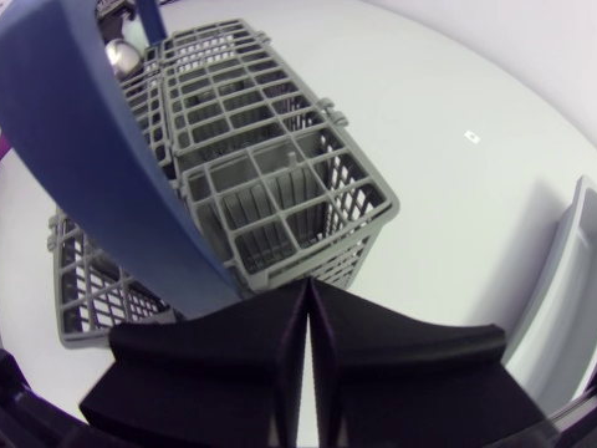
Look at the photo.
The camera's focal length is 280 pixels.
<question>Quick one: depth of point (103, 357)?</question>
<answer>Close to 18.0 centimetres.</answer>
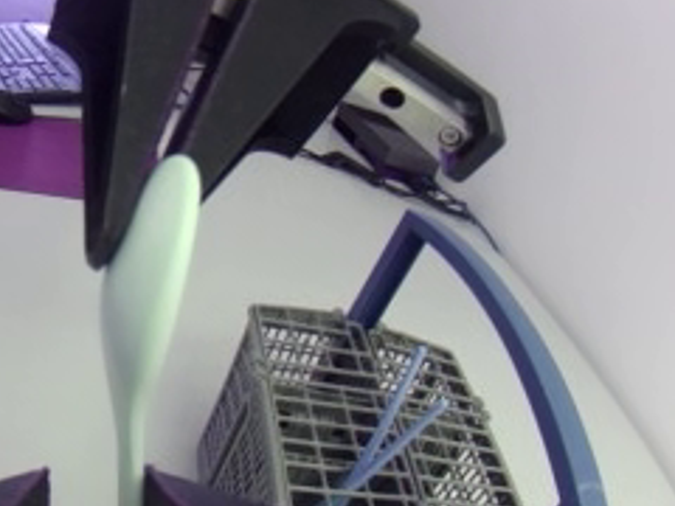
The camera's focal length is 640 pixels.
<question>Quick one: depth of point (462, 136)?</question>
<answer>Close to 17.0 centimetres.</answer>
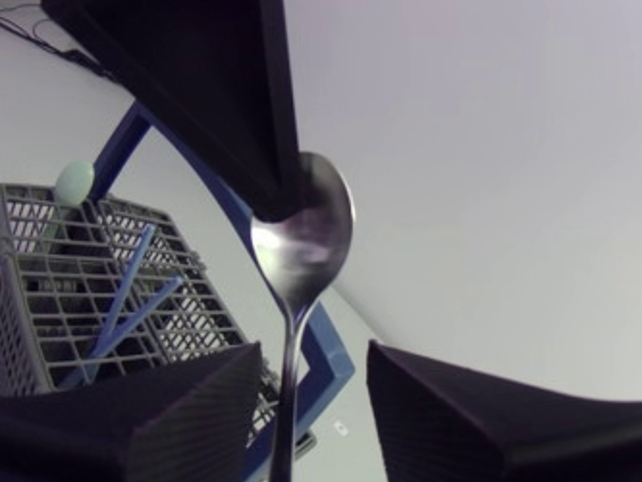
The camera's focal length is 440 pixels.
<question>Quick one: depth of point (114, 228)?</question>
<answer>Close to 27.1 centimetres.</answer>
